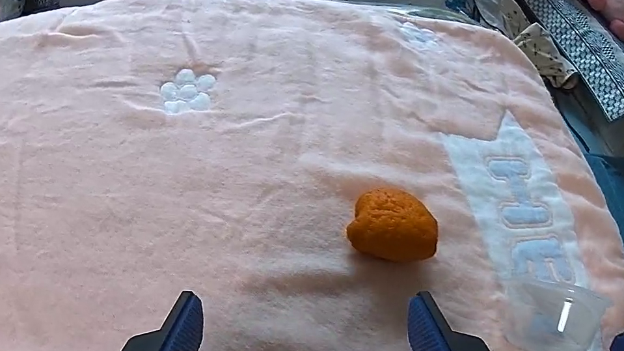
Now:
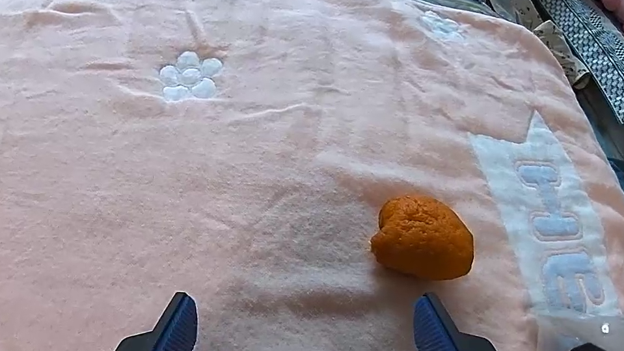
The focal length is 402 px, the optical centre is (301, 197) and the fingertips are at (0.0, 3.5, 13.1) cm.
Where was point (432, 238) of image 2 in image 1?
[399, 223]
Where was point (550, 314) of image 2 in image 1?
[519, 295]
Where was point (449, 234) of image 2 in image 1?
[415, 220]
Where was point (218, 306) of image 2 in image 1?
[215, 287]
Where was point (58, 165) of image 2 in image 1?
[73, 172]
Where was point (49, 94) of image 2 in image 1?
[62, 110]
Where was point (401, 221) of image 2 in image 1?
[372, 210]
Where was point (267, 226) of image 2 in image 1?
[256, 219]
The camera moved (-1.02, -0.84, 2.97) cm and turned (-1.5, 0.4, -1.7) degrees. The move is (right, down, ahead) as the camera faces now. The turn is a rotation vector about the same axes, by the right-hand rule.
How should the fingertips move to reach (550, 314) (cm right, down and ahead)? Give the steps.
Same point in image 1: (519, 295)
Lens distortion: too large to triangulate
Depth by eye ≈ 18.8 cm
Right of the camera ≈ 14.1 cm
Down from the camera ≈ 6.6 cm
Offset = (right, down, depth) - fingertips = (14.1, 6.6, 18.8) - (0.0, 3.5, 13.1) = (14.1, 3.1, 5.7) cm
Between the fingers? no
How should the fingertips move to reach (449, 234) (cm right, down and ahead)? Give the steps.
Same point in image 1: (415, 220)
Lens distortion: too large to triangulate
Depth by eye ≈ 17.4 cm
Right of the camera ≈ 6.8 cm
Down from the camera ≈ 1.7 cm
Offset = (right, down, depth) - fingertips = (6.8, 1.7, 17.4) - (0.0, 3.5, 13.1) = (6.8, -1.8, 4.3) cm
Between the fingers? no
